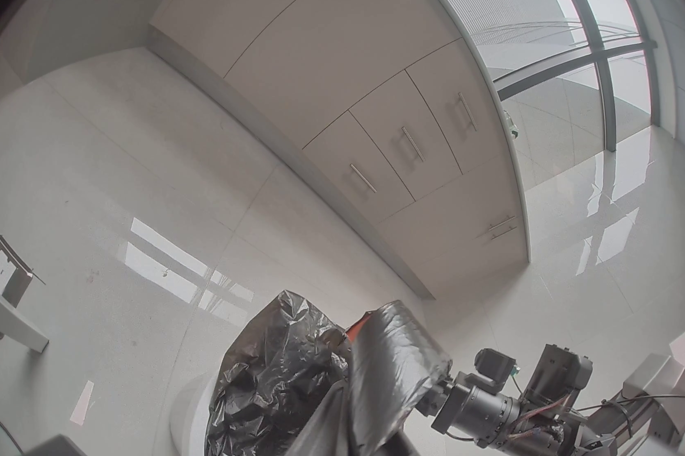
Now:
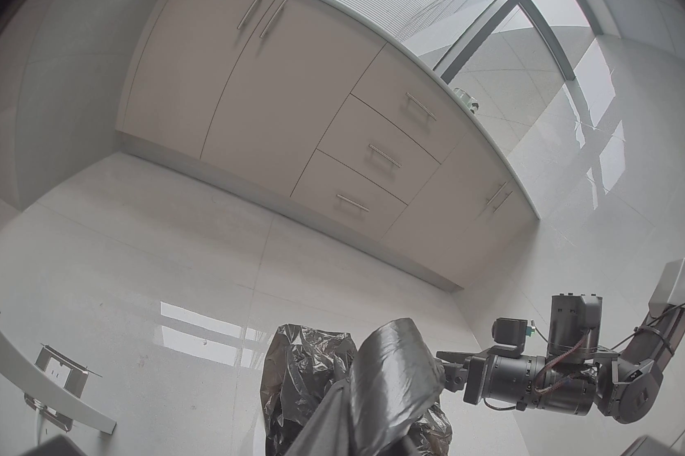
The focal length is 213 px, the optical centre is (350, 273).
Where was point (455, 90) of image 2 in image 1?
[504, 111]
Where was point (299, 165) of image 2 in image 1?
[324, 120]
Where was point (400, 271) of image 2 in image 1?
[383, 262]
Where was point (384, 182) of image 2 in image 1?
[401, 170]
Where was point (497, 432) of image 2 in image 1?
[425, 443]
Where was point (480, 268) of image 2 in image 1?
[458, 286]
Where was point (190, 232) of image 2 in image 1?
[186, 150]
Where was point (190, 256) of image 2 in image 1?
[178, 175]
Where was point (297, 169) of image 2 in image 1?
[320, 124]
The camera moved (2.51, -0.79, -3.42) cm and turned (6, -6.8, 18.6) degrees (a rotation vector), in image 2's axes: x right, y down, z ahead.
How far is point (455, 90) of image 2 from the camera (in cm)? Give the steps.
Match in image 1: (504, 111)
Lens distortion: too large to triangulate
Estimated depth ≈ 84.7 cm
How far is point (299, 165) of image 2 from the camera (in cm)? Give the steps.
Match in image 1: (324, 120)
Lens distortion: too large to triangulate
Estimated depth ≈ 70.8 cm
